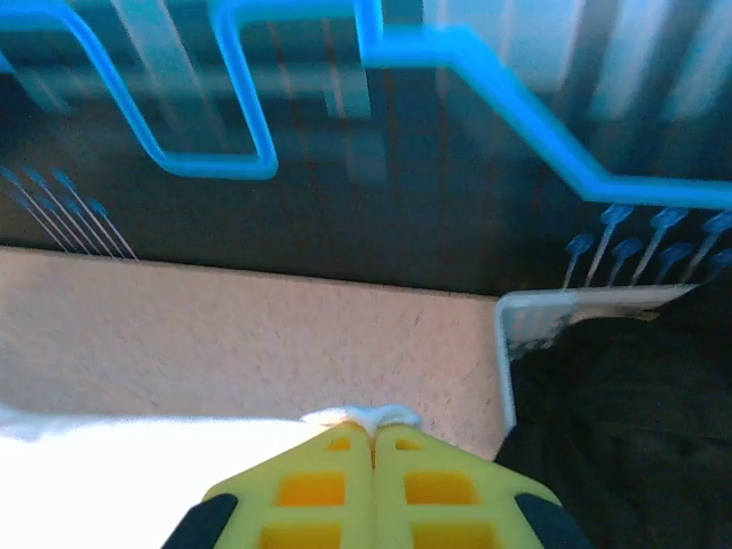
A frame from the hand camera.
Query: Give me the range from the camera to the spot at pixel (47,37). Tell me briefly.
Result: Looks like 338 millimetres.
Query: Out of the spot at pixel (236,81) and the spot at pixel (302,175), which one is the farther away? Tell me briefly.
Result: The spot at pixel (302,175) is deeper.
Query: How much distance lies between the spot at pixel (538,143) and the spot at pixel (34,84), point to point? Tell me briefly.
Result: Around 415 millimetres, point to point.
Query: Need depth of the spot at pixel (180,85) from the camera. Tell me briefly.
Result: Its depth is about 345 millimetres.
